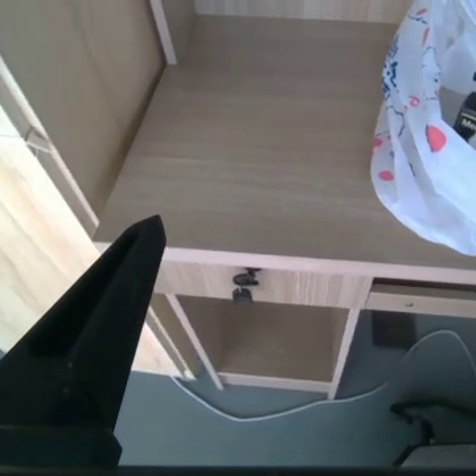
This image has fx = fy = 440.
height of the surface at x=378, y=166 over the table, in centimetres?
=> 3.7
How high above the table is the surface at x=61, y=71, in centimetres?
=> 12.6
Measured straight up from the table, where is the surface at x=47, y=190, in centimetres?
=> 3.3
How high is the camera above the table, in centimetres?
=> 39.2
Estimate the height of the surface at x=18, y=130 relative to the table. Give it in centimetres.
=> 11.6
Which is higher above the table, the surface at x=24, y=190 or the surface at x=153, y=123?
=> surface at x=24, y=190
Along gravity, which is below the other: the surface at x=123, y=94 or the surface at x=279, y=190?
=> surface at x=279, y=190
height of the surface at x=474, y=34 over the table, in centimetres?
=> 7.3
